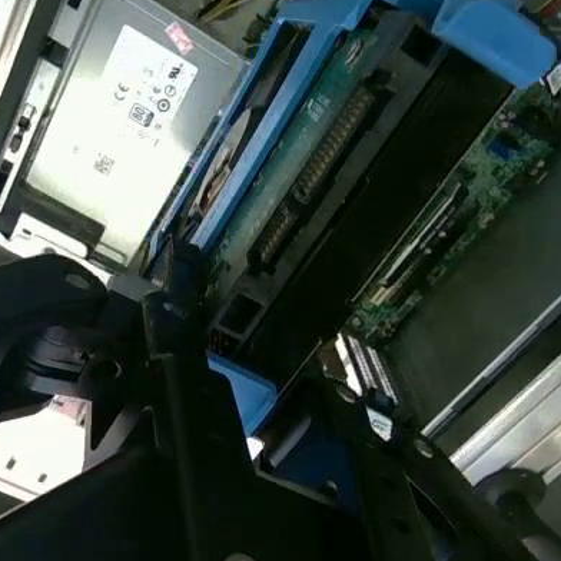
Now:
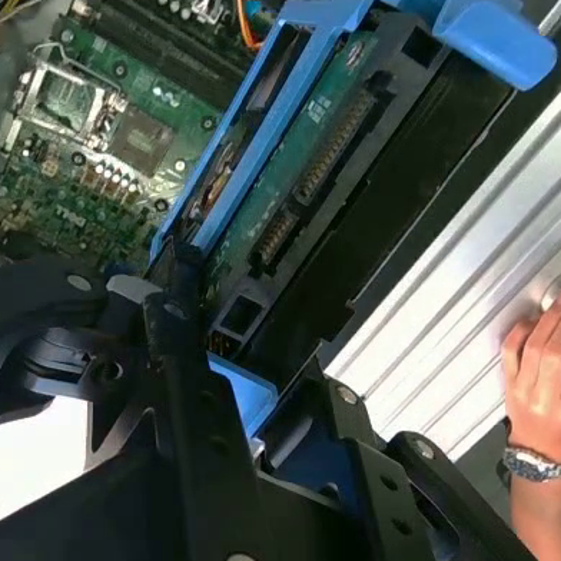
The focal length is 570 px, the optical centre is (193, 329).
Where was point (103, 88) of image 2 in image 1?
hidden
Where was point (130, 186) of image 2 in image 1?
hidden
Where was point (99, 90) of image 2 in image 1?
hidden
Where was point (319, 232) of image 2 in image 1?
moved
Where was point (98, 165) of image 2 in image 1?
hidden
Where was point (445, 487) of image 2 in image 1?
on the gripper
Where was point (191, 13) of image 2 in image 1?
hidden
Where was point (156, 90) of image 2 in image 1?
hidden
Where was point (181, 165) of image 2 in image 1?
hidden
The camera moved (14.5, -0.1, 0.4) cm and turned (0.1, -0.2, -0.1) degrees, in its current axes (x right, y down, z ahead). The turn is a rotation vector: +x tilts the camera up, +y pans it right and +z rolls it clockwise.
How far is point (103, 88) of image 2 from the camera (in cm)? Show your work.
Same point in image 1: hidden, so can't triangulate
Depth by eye ~ 41.9 cm
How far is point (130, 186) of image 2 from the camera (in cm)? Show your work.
Same point in image 1: hidden, so can't triangulate
Depth by eye ~ 45.2 cm
